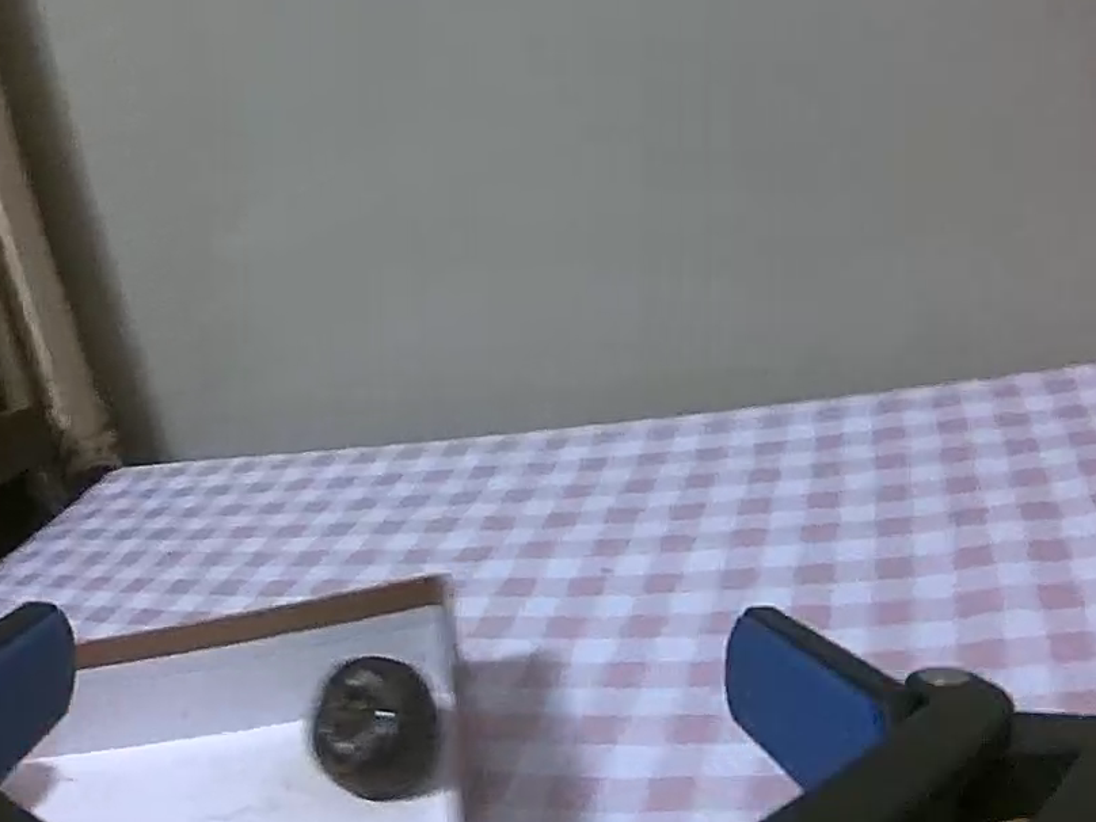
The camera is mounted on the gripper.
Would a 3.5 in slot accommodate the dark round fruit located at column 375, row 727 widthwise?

Yes.

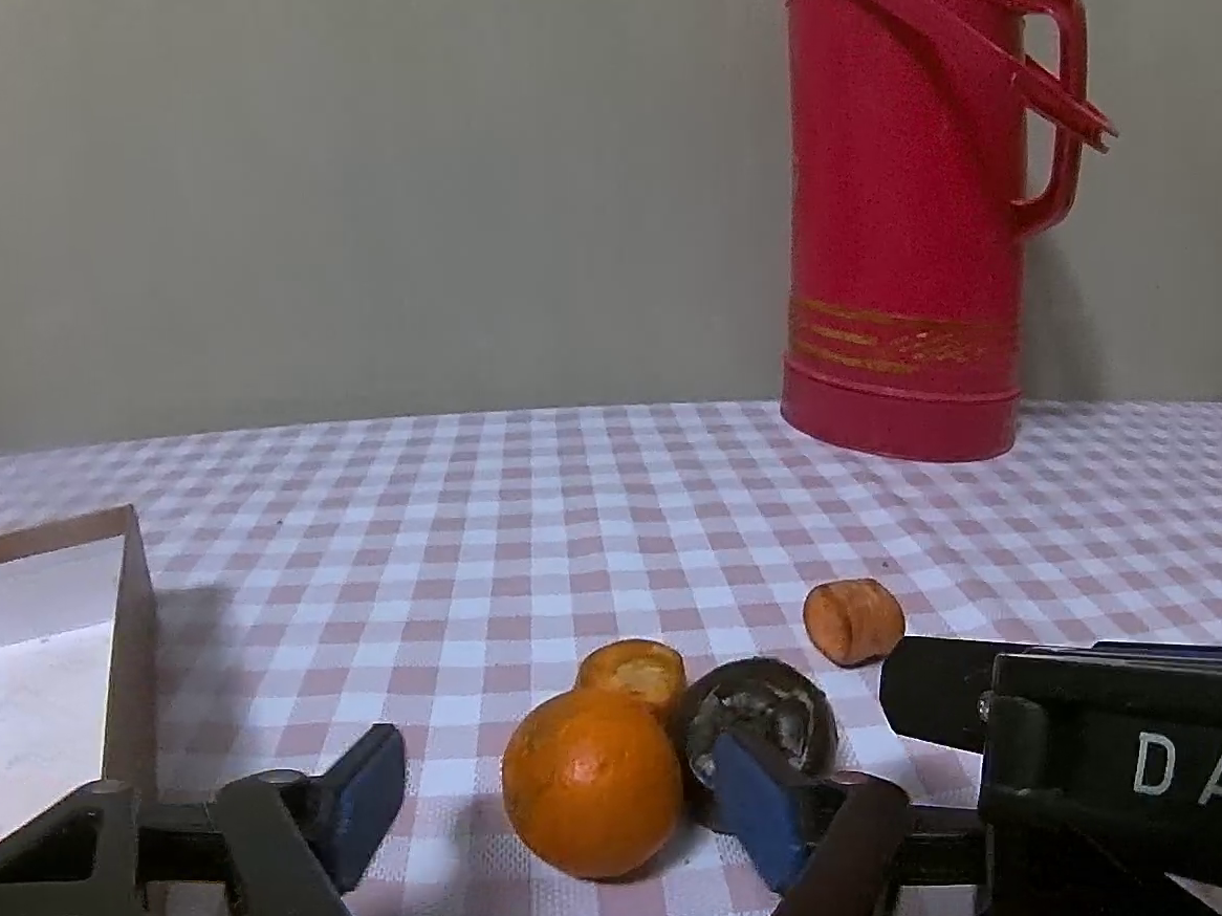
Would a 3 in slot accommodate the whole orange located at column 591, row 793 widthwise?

Yes.

